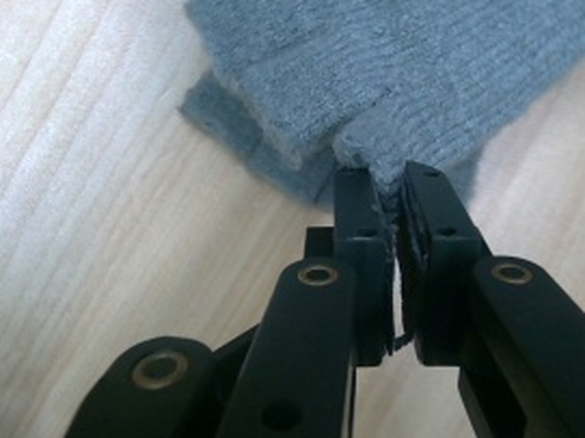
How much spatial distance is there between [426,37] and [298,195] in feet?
0.196

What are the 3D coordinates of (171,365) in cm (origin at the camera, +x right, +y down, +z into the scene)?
(-1.5, 1.9, 6.4)

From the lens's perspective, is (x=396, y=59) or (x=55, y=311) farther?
(x=55, y=311)

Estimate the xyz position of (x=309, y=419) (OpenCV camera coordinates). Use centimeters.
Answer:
(0.2, 2.2, 5.1)

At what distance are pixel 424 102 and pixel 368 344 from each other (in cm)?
7.0

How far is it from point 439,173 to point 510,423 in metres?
0.056

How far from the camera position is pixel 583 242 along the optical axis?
0.153m

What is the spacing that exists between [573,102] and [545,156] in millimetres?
23

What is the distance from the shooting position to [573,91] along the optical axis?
154 millimetres

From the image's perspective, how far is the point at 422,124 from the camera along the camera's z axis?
0.124 meters

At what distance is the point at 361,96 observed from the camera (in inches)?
4.67

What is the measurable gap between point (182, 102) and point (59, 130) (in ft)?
0.118

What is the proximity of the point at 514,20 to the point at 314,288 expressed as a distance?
0.114 meters

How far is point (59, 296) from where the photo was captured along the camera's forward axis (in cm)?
14.5

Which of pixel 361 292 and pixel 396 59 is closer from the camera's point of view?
pixel 361 292

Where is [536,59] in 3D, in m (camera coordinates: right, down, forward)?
(0.075, -0.049, 0.135)

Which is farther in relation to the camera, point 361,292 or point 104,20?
point 104,20

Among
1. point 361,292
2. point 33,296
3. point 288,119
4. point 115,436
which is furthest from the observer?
point 33,296

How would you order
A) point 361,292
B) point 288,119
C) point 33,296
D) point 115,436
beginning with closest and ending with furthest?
point 115,436 < point 361,292 < point 288,119 < point 33,296

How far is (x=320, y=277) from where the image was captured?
0.262ft

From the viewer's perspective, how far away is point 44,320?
145 mm

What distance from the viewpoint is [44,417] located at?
0.144 meters

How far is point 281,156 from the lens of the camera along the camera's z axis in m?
0.140
